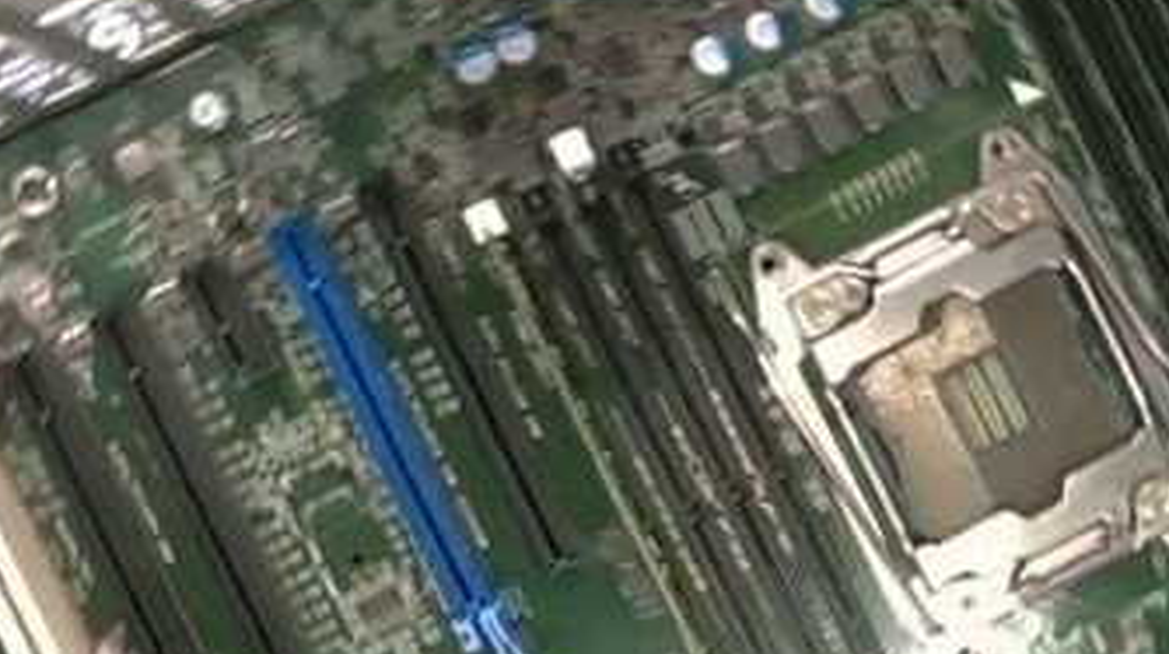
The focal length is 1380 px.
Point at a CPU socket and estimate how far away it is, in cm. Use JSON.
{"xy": [1006, 421], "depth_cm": 29.7}
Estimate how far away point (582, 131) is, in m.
0.29
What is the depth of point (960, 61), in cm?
29.4
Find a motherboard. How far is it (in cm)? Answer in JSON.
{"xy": [803, 278], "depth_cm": 29.4}
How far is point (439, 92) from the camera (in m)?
0.30
